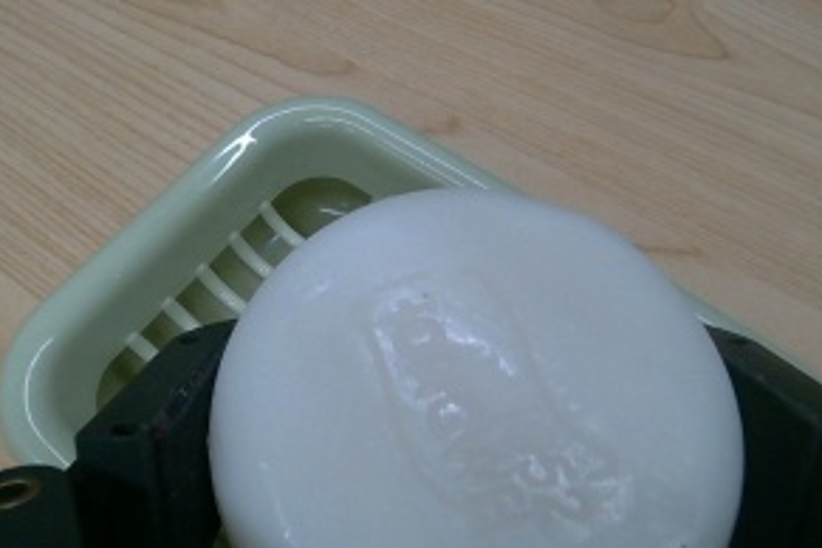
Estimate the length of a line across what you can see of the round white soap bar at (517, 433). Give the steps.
Actual size ~ 6.0 cm
Edges: (213, 433), (738, 433)
Size in the image = 738 - 213 = 525 px
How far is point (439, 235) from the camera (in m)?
0.074
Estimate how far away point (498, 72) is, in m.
0.163
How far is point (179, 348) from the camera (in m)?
0.095
